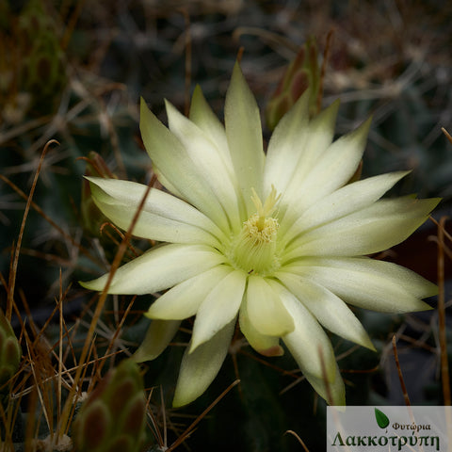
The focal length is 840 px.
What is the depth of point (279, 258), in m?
0.119
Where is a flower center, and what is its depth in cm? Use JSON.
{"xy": [258, 238], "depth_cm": 11.4}
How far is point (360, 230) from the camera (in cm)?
11.0
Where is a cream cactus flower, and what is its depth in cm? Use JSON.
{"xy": [261, 239], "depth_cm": 11.5}
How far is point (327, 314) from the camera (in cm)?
10.3
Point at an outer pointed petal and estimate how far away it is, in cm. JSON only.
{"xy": [365, 229], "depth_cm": 10.9}
